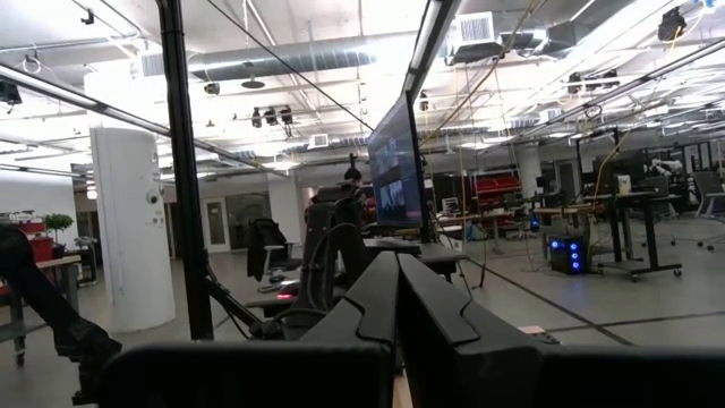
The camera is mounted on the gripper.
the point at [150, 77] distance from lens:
3.45 m
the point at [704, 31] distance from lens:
4.01 m
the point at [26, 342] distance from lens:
3.76 m
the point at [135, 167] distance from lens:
3.65 m
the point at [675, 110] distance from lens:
5.17 m
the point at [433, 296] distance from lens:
0.08 m
